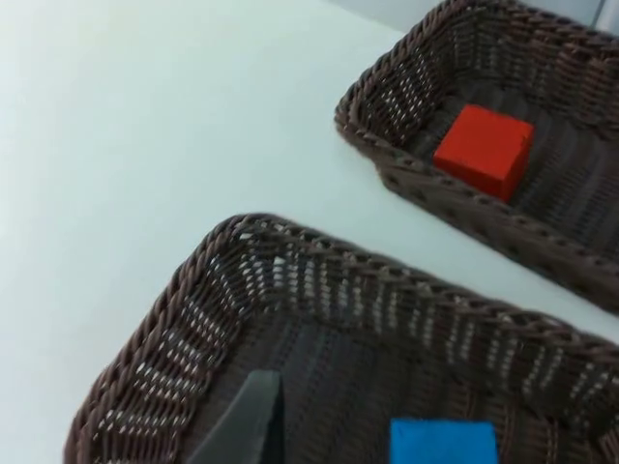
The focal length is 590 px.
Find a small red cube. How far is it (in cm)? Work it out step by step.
Position in the image: (485, 149)
Endpoints: (450, 130), (525, 167)
Span in pixels = √((525 - 450)² + (167 - 130)²) = 84 px
Real span ≈ 6.0 cm
Depth = focal length × real span / span in pixels = 590 × 6.0 / 84 = 42.1 cm
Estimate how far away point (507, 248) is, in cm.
40.1
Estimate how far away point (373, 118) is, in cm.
42.6
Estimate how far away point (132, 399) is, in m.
0.322
